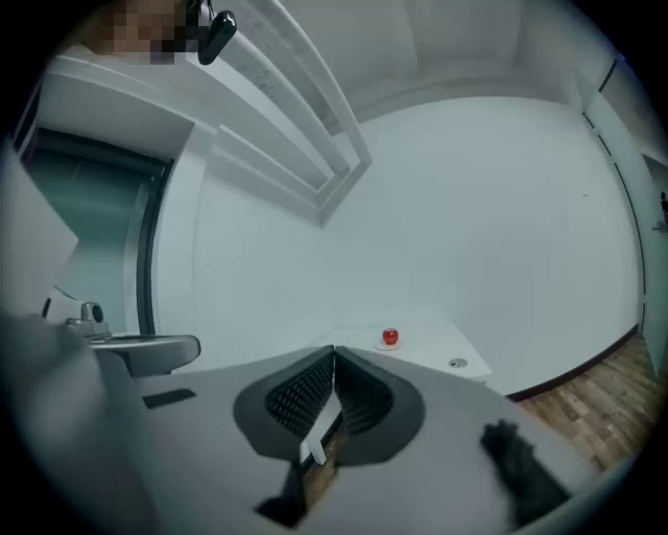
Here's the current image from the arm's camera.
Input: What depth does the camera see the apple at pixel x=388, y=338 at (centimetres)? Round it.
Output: 70 centimetres
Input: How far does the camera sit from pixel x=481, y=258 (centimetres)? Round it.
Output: 76 centimetres
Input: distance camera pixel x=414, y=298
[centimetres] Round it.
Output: 93 centimetres
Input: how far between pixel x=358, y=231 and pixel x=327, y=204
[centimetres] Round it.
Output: 37 centimetres
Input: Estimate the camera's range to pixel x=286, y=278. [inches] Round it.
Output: 33 inches
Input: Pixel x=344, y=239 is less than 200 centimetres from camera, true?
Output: Yes
